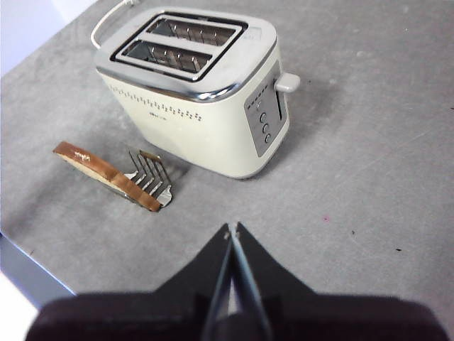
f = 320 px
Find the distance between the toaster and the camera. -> Approximately 348 mm
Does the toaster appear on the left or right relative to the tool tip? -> Left
